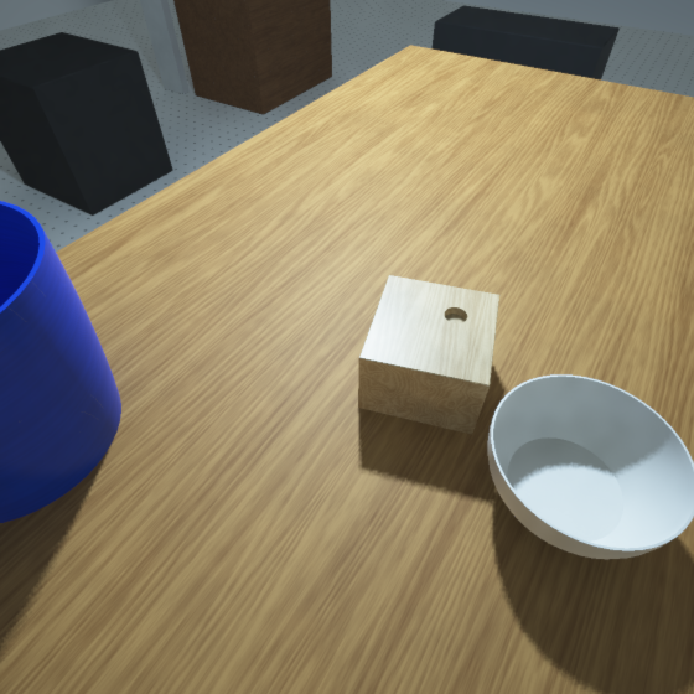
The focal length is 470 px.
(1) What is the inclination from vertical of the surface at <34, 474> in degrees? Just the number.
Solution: 6
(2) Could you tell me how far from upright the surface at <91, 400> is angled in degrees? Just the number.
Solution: 5
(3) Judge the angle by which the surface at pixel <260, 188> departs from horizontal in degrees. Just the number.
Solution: 0
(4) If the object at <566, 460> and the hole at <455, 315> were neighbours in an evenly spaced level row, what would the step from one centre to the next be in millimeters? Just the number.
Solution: 106
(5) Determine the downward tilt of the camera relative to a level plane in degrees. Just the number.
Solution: 48
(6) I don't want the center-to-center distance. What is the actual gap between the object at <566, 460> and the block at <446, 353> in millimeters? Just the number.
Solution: 9
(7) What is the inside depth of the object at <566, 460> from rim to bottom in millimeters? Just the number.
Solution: 38
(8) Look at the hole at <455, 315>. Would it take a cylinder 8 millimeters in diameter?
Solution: Yes
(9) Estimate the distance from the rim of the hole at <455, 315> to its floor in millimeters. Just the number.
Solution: 6
